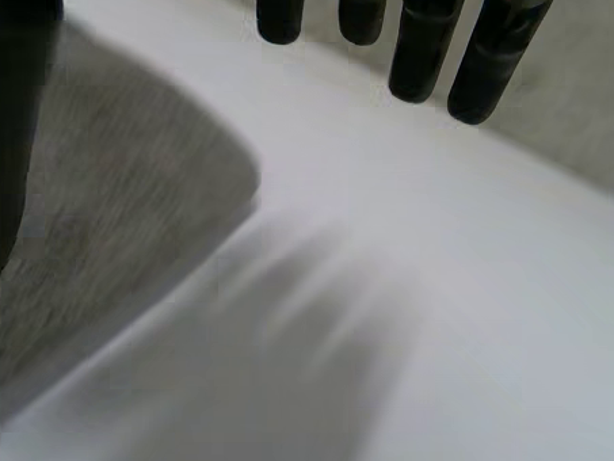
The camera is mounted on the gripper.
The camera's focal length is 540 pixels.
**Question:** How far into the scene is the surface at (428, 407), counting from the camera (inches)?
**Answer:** 11.3 in, roughly.

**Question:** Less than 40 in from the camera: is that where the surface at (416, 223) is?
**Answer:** Yes

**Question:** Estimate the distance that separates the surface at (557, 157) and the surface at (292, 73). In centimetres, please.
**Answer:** Approximately 32.4 cm.

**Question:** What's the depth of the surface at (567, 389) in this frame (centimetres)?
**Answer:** I'd say 33.4 cm.

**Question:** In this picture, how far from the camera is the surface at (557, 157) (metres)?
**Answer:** Close to 0.646 m.

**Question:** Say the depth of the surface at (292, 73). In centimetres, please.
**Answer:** Maybe 59.0 cm.

